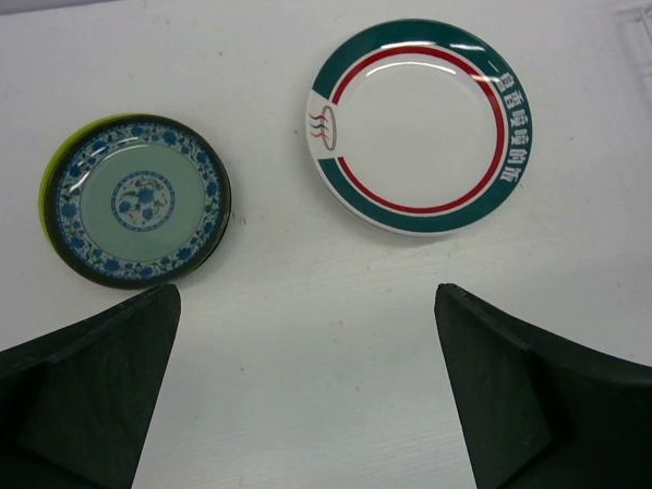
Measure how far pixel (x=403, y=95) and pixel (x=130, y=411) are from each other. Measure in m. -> 0.371 m
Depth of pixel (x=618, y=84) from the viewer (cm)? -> 42.5 cm
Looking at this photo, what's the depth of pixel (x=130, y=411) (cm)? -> 11.2 cm
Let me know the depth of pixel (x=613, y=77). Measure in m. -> 0.426 m
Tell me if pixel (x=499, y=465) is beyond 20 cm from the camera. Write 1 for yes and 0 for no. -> 0
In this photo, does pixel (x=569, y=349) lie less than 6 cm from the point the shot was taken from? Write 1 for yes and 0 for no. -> 0
